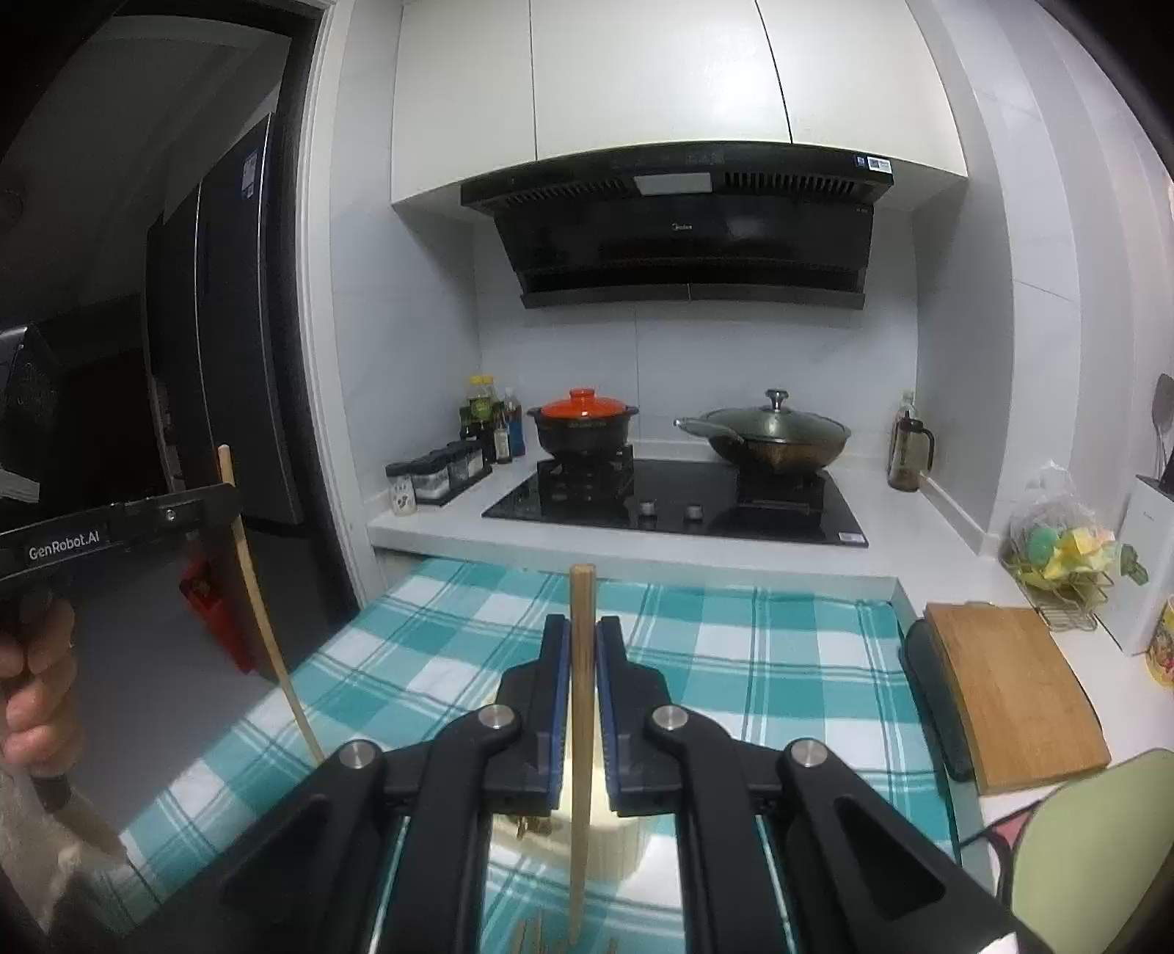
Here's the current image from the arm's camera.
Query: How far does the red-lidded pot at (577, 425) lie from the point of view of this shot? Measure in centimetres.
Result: About 92.8 cm.
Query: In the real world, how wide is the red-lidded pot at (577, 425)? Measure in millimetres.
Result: About 200 mm across.
